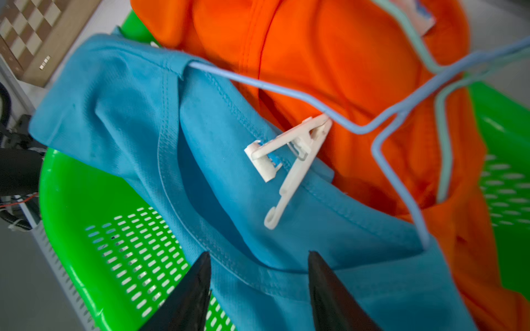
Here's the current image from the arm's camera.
Prompt: gap between jaw tips and the orange shirt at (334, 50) (centimetres)? Answer in a sentence.
Response: From the fingertips, the distance to the orange shirt comes to 11.6 centimetres.

Prompt: Does the white clothespin lie closer than 3 centimetres to the tips of the claw? (yes/no)
Response: no

